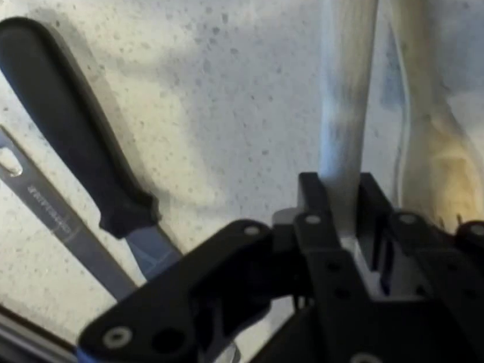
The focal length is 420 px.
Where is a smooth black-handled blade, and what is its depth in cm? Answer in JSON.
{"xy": [73, 123], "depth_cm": 22.3}
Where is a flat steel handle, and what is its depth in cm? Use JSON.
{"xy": [55, 215], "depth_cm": 25.9}
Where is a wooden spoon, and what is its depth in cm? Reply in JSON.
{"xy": [452, 178], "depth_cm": 27.9}
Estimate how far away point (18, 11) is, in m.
0.214
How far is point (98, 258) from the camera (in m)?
0.276
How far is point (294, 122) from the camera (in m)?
0.258
